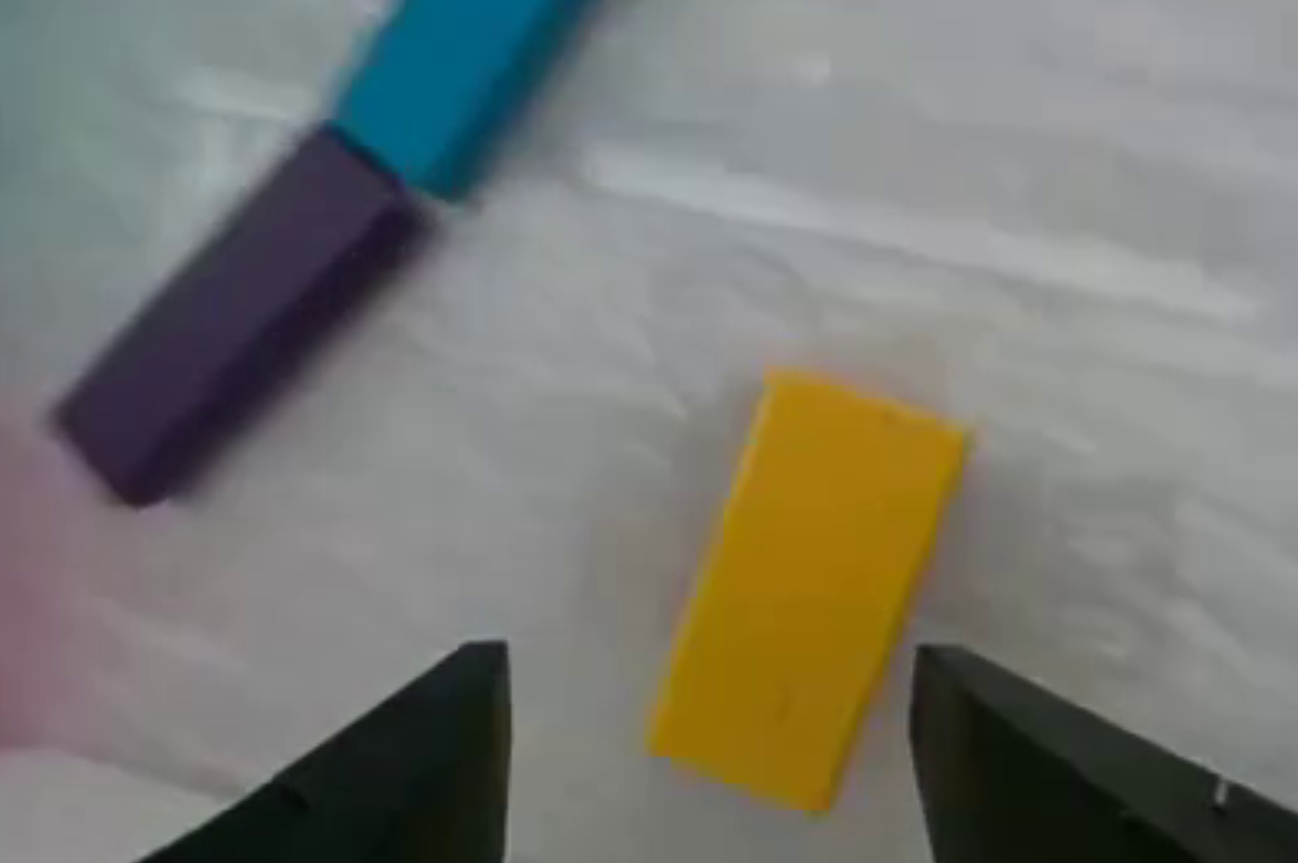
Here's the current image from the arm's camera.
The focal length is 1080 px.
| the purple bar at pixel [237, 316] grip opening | 2.7 cm |
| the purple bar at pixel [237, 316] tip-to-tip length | 7.8 cm |
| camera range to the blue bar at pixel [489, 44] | 17.8 cm |
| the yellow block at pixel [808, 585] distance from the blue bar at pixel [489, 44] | 10.3 cm |
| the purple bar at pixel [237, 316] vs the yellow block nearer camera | the yellow block |
